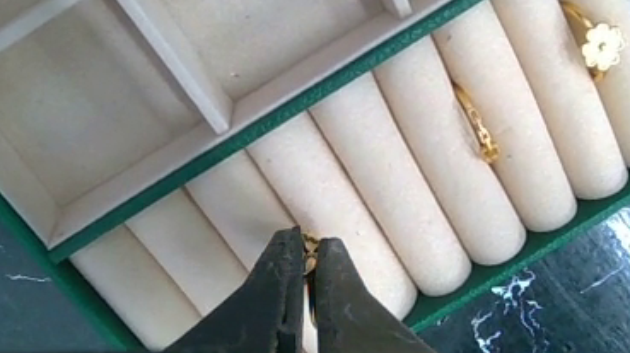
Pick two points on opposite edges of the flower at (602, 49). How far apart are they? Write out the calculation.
True size ≈ 1.0 cm
Edges: (596, 71), (609, 26)
Size in pixels = √((609 - 596)² + (71 - 26)²) = 47 px
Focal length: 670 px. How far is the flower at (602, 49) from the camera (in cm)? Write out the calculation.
Depth = focal length · true size / size in pixels = 670 · 1.0 / 47 = 14.3 cm
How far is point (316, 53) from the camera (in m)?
0.157
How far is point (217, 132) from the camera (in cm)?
14.4
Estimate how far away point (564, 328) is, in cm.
20.6
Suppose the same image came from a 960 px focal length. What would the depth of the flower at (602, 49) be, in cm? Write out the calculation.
Depth = focal length · true size / size in pixels = 960 · 1.0 / 47 = 20.4 cm
